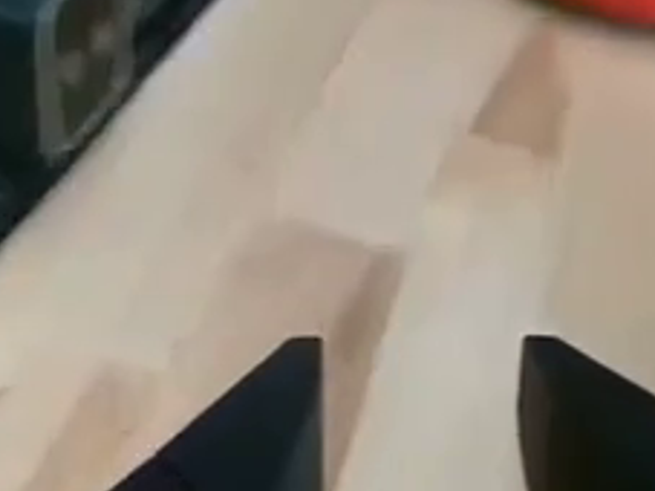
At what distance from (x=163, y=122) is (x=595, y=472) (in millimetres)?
220

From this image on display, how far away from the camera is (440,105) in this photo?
1.041 feet

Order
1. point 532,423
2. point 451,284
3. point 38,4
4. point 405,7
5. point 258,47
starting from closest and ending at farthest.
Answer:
point 532,423, point 38,4, point 451,284, point 258,47, point 405,7

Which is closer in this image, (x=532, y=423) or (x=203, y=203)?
(x=532, y=423)

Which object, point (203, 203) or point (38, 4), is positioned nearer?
point (38, 4)

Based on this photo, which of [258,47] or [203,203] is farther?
[258,47]

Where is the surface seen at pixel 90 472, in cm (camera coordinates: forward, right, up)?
(18.8, -4.7, -4.5)

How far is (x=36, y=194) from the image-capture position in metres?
0.246

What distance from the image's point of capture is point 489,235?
0.268 metres

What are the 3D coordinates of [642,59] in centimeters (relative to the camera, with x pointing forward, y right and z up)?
(37.4, 12.8, 7.6)

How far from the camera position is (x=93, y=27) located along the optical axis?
240 millimetres

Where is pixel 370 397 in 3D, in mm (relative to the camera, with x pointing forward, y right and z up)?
(215, 10, -34)

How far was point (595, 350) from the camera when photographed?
24.0cm

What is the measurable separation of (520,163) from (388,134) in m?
0.044

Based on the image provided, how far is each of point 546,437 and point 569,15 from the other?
1.088 feet

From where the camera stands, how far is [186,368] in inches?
8.32

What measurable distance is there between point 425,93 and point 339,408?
0.482 feet

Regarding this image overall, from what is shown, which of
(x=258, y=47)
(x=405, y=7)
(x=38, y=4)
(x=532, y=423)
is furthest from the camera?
(x=405, y=7)

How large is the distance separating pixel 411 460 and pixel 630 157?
0.161 m

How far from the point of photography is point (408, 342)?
0.229 meters

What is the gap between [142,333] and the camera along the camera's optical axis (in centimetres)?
21.7

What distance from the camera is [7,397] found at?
198 mm

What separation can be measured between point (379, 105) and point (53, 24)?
0.123 m
